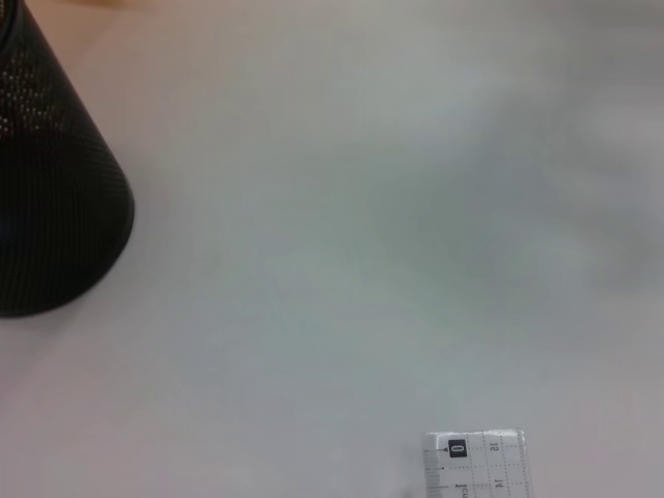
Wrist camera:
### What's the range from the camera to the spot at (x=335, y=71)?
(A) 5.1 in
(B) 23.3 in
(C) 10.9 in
C

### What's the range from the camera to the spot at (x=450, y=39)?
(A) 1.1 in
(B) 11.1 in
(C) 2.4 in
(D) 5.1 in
B

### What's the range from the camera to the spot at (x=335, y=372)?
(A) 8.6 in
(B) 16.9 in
A

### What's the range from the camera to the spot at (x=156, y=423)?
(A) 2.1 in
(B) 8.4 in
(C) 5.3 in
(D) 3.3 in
B

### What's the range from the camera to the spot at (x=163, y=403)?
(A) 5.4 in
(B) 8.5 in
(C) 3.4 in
B

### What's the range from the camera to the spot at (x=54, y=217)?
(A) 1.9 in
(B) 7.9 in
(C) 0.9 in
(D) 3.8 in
B

